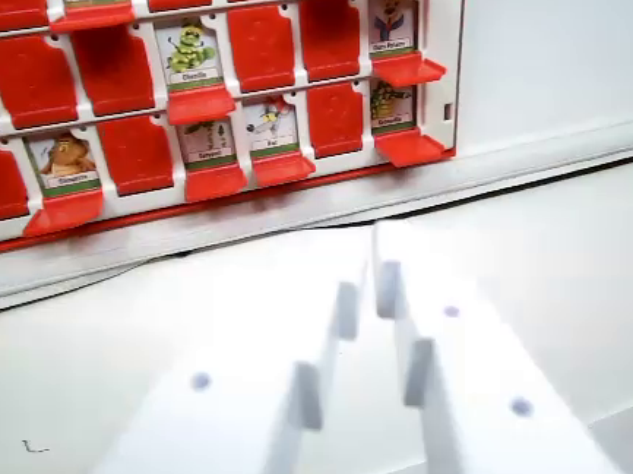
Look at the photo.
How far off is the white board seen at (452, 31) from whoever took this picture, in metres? Its depth is about 0.237 m.
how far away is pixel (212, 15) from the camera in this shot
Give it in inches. I'd estimate 8.3 in.
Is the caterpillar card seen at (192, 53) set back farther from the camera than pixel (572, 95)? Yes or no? No
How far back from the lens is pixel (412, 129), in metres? Looks like 0.264 m.
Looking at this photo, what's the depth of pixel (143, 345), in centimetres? Its depth is about 25.4 cm.
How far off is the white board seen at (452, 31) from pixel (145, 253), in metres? It comes to 0.186 m.
